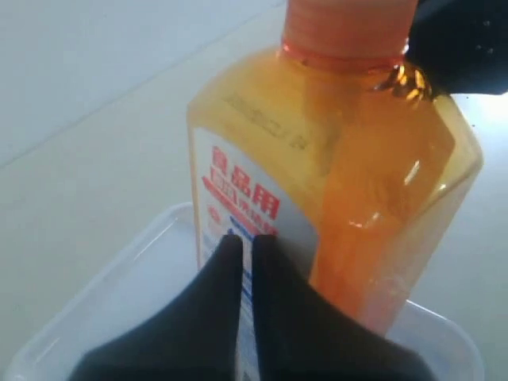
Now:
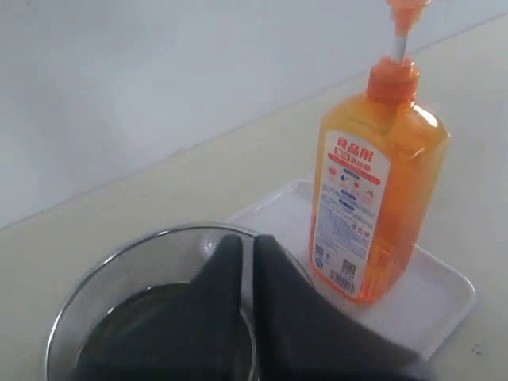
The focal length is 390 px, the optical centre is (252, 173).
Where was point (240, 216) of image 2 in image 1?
[77, 298]
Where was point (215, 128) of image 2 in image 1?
[14, 136]
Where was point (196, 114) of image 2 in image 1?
out of view
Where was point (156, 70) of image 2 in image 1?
out of view
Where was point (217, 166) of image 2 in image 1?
[26, 202]
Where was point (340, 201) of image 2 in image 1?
hidden
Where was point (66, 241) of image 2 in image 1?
out of view
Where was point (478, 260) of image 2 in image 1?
[454, 286]
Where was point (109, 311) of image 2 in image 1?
out of view
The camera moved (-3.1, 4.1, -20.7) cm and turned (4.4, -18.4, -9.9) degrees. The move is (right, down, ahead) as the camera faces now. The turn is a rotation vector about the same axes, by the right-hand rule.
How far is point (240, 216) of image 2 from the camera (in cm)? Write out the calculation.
In image 1: (77, 298)
Lens distortion: small
With the camera's turn undone = (77, 298) rotated by (-4.4, 18.4, 9.9) degrees = (190, 299)
Shift in y = 299 − 216 = 83 px
Pixels from centre = 299 − 173 = 126 px
Depth = (focal length × move down − pixels from centre × move ahead) / shift = (390 × 4.1 − 126 × (-20.7)) / 83 = (1599 − (-2608.2)) / 83 = 4207.2 / 83 = 50.7 cm
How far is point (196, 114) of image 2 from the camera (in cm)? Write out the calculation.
In image 1: out of view, so can't triangulate
Depth by eye ≈ 61.0 cm
